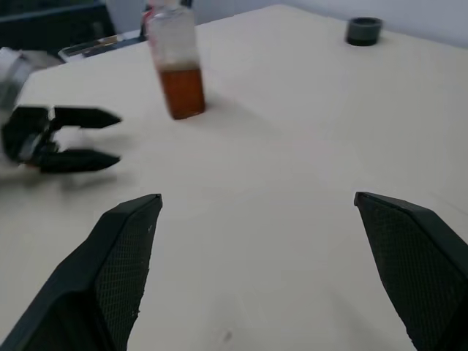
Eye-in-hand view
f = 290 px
How wide must the gripper open to fit around the reddish-brown drink located at x=182, y=93, in millimetres? Answer in JSON.
Answer: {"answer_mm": 53}
If I'm looking through this camera, how far away is the reddish-brown drink located at x=182, y=93, in millimetres? Answer in JSON.
Answer: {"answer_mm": 397}
